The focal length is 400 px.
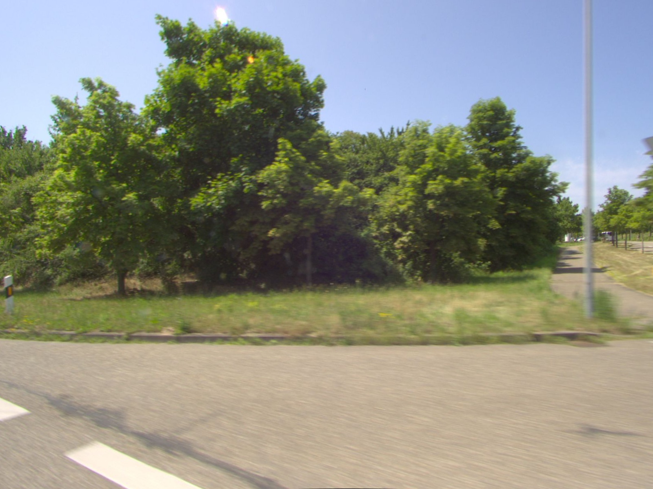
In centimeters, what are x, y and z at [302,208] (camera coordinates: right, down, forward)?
(-82, -118, 1379)

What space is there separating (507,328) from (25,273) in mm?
22504

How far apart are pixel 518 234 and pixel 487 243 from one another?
205cm

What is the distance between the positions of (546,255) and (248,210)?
34425 mm

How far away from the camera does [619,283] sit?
1651cm

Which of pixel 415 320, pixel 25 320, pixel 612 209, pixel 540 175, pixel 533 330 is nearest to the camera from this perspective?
pixel 533 330

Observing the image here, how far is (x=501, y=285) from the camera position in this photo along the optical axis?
1551cm

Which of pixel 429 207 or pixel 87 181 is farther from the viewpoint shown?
pixel 429 207

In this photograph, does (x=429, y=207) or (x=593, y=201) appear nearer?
(x=593, y=201)

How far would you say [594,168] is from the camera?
7728 millimetres

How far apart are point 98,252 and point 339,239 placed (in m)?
11.4

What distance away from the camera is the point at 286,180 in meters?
13.8

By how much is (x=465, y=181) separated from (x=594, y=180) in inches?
359

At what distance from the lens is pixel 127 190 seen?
15.4 m

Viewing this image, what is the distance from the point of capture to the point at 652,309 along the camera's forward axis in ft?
33.5

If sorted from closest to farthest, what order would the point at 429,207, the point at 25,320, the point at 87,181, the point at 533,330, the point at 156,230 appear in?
the point at 533,330, the point at 25,320, the point at 87,181, the point at 156,230, the point at 429,207

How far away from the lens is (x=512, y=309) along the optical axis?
9623 mm

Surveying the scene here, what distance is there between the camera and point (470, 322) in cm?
739

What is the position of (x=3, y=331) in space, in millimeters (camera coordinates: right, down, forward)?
(-6270, 1629, 8096)

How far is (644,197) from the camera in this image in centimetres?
1478

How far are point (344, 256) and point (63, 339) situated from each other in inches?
559

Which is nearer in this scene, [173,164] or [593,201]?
[593,201]

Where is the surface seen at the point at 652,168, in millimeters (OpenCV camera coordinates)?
(12842, -2890, 15205)
